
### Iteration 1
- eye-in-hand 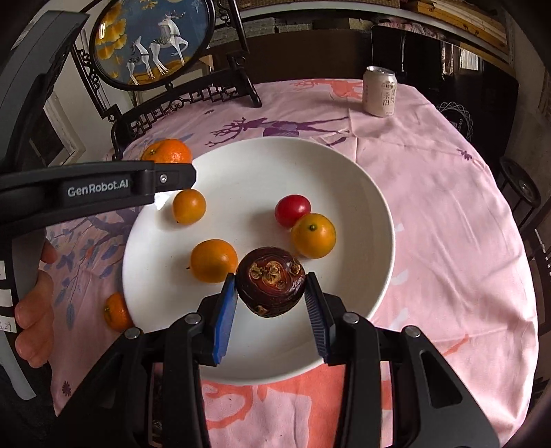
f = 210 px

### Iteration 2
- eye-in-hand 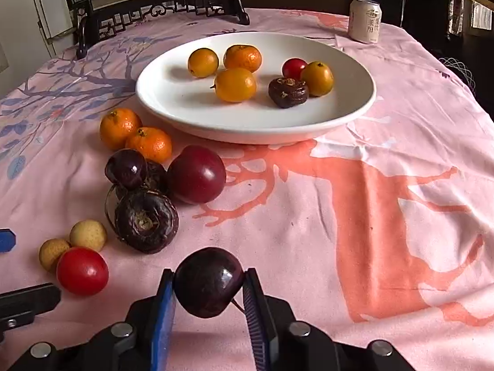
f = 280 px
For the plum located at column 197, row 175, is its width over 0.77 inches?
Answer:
Yep.
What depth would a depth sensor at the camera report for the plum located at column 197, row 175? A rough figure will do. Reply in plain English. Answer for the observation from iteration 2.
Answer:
The camera sees the plum located at column 197, row 175 at a depth of 7 inches.
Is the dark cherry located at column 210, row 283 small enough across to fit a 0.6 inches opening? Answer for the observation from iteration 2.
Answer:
Nope.
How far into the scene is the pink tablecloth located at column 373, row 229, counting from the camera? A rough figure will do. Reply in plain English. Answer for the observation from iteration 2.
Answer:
The image puts the pink tablecloth located at column 373, row 229 at a depth of 6 inches.
